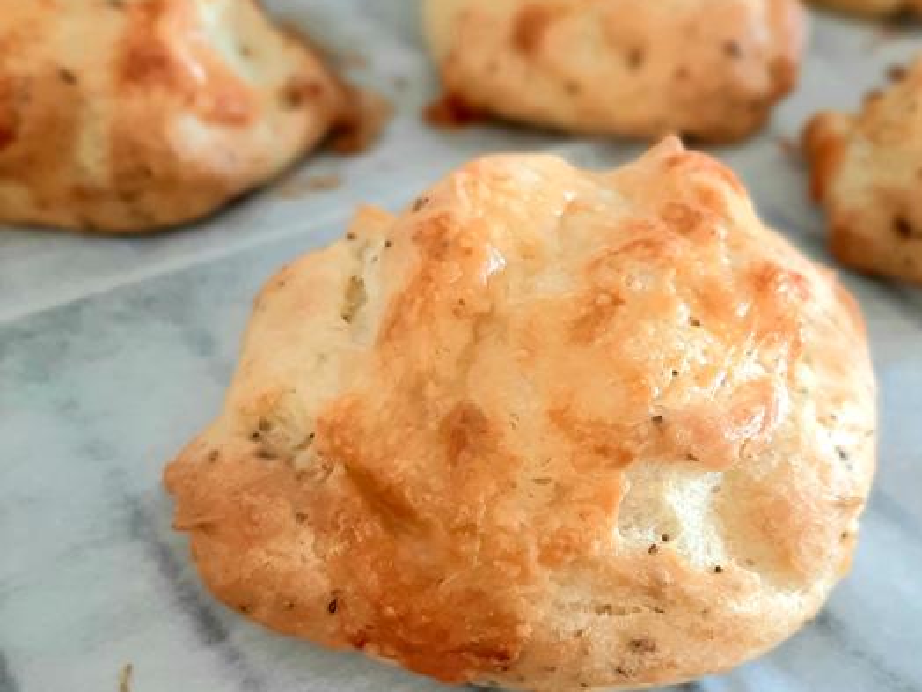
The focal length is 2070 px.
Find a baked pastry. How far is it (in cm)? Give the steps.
Location: (541, 434)
Opposite edges: (171, 486), (868, 386)
Span in the image = sqrt((868 - 171)^2 + (486 - 386)^2) = 704 px
Physical span: about 6.8 cm
Depth = focal length * physical span / span in the image = 2070 * 6.8 / 704 = 20.0 cm
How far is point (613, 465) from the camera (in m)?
0.194
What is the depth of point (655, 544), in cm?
19.7
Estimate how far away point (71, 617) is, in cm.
20.7
